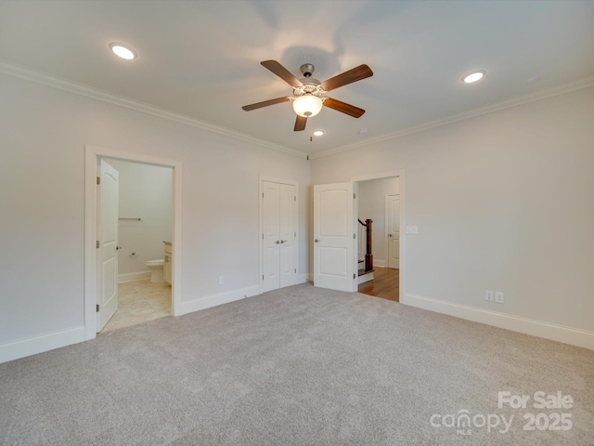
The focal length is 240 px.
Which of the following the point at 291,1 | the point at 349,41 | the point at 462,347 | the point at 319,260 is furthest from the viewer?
the point at 319,260

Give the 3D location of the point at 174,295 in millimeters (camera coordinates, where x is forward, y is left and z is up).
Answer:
(3232, 1670, -977)

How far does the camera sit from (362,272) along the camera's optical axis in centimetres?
521

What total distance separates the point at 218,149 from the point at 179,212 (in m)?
1.16

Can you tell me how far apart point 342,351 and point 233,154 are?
321 cm

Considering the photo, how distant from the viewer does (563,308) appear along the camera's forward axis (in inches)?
101

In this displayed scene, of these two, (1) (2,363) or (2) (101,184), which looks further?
(2) (101,184)

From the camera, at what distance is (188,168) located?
3.40 metres

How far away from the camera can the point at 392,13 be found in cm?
166

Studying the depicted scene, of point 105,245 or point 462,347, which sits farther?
point 105,245

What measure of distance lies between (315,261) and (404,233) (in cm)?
181

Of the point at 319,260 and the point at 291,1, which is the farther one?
the point at 319,260

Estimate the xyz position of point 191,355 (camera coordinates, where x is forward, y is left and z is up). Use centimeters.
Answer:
(230, 102, -128)

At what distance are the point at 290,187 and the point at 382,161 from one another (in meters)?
1.81

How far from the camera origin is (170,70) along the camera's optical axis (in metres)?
2.26

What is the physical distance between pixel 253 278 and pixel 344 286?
5.54 ft

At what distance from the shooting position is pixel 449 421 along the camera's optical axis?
1.53 m

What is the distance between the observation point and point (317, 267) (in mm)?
4789

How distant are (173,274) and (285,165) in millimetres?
2784

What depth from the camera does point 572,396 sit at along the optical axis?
1751 mm

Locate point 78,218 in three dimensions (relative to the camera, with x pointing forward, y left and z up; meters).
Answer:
(2.57, 2.36, 0.05)

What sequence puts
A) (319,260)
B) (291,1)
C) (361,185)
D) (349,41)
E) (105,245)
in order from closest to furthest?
(291,1) < (349,41) < (105,245) < (319,260) < (361,185)

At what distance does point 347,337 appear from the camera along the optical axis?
8.70 ft
